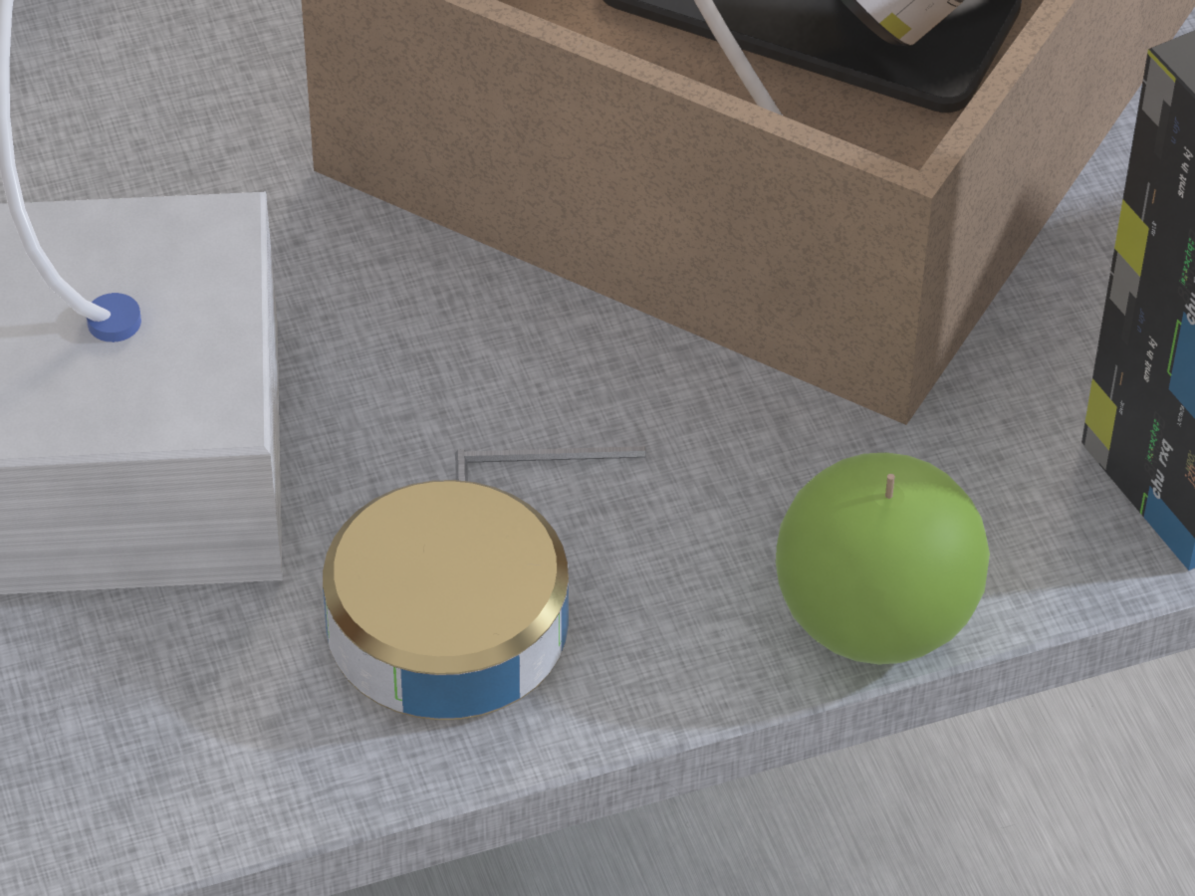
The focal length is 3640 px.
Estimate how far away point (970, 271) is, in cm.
133.9
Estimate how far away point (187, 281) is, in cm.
128.9
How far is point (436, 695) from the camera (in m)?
1.241
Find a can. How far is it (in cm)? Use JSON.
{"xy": [446, 599], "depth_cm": 124.7}
